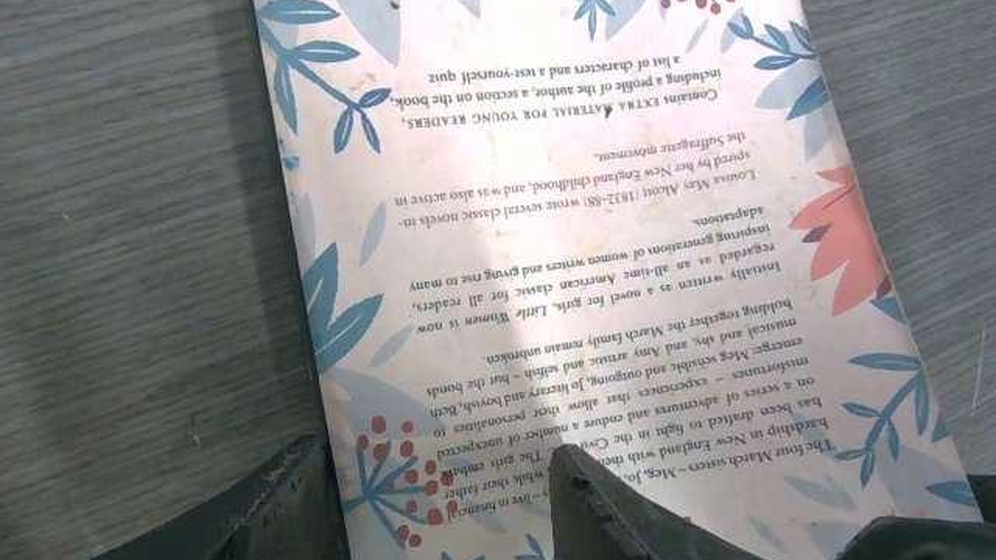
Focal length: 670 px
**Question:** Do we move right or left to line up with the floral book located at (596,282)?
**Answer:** right

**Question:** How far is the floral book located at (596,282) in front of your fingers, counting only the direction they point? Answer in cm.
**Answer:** 3 centimeters

